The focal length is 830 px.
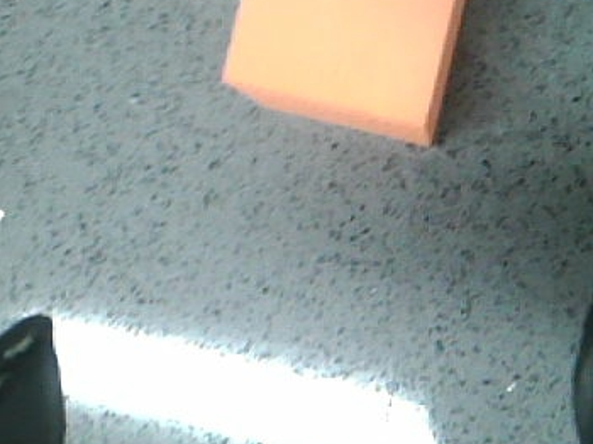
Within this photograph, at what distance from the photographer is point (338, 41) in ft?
0.75

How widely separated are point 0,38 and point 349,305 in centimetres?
16.2

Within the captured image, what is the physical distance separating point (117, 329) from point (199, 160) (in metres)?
0.07

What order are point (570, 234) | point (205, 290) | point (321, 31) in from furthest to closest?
point (205, 290), point (570, 234), point (321, 31)

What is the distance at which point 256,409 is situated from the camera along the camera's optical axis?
0.29 m

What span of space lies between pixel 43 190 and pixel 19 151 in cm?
1.7

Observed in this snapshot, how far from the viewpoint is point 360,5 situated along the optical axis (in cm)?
22.7

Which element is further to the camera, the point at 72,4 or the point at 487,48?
the point at 72,4

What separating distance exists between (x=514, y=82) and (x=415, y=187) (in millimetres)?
49

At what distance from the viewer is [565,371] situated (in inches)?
10.85

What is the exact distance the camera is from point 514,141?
27.9 centimetres

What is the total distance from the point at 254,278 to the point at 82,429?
0.08 metres

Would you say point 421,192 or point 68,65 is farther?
point 68,65

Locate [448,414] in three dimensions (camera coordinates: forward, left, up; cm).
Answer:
(28.2, -5.0, -6.3)

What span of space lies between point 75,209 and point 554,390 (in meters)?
0.18

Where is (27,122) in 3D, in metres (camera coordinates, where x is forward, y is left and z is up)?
(0.308, 0.098, 0.037)

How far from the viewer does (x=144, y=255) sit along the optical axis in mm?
300

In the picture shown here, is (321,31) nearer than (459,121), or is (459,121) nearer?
(321,31)

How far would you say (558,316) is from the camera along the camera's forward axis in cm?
27.6

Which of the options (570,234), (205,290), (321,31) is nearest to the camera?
(321,31)

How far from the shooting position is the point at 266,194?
0.29 metres

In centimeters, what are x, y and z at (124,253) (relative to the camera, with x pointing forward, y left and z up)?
(30.1, 6.1, -1.1)

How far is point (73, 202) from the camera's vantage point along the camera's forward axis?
30.5cm
